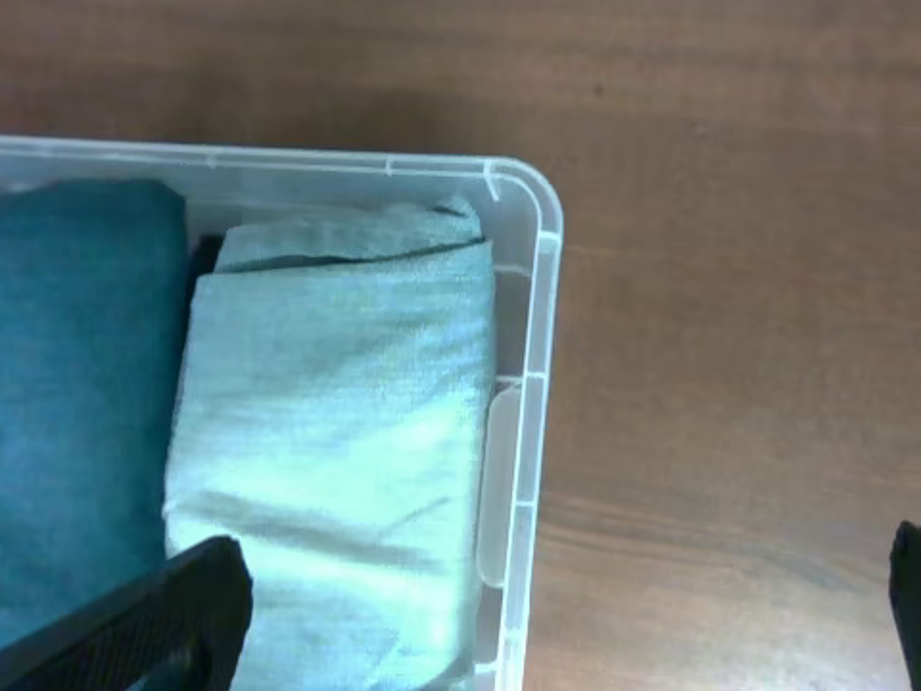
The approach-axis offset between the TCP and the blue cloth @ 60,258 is 0.190 m.
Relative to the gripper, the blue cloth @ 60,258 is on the left.
